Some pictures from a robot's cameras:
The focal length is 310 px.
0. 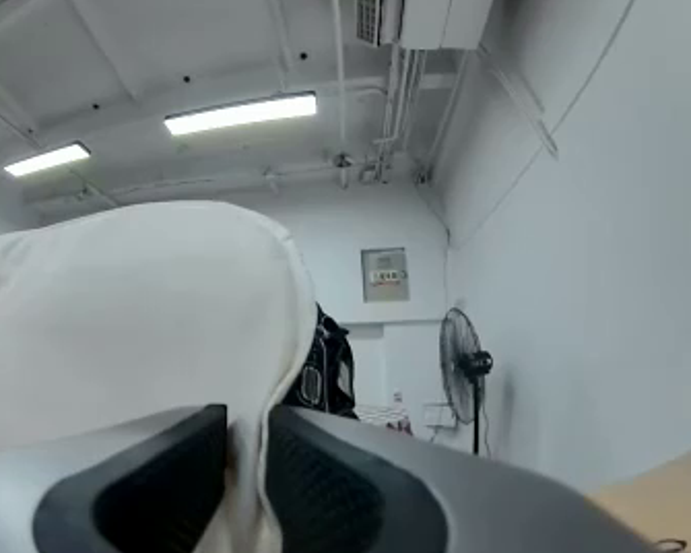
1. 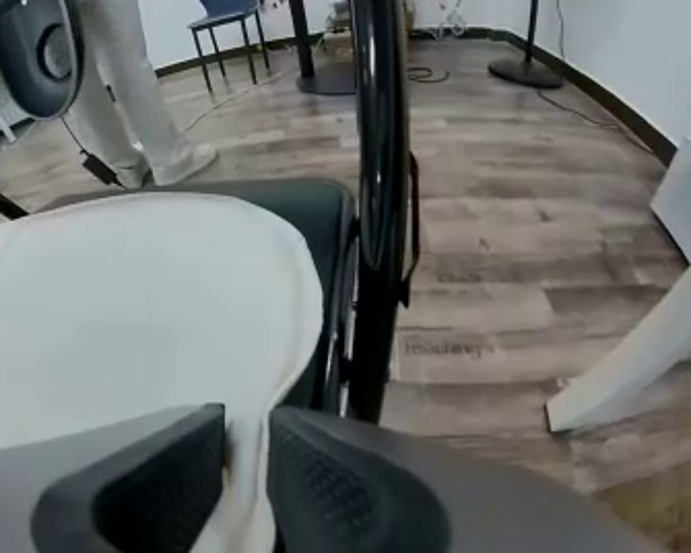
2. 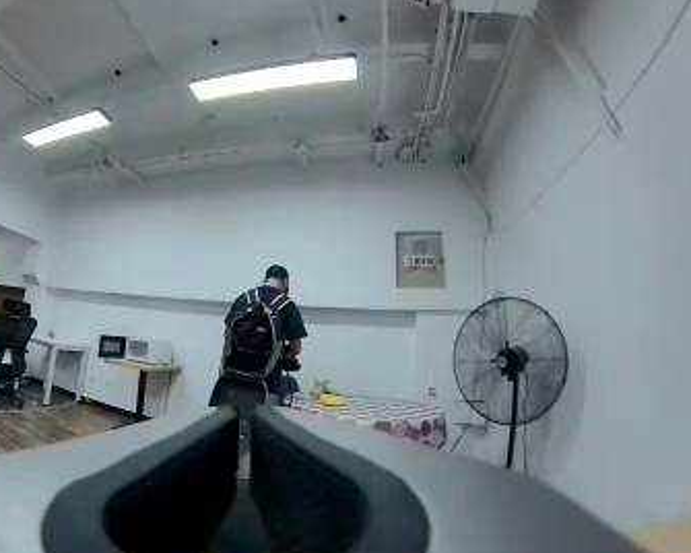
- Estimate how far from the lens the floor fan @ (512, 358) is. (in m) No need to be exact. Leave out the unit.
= 2.0
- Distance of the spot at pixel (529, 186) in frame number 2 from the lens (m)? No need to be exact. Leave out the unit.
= 2.3
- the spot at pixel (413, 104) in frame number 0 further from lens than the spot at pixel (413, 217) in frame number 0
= No
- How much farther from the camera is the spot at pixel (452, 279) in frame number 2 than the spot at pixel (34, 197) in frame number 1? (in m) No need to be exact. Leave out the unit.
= 2.0
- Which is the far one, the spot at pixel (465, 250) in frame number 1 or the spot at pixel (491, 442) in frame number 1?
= spot at pixel (465, 250) in frame number 1
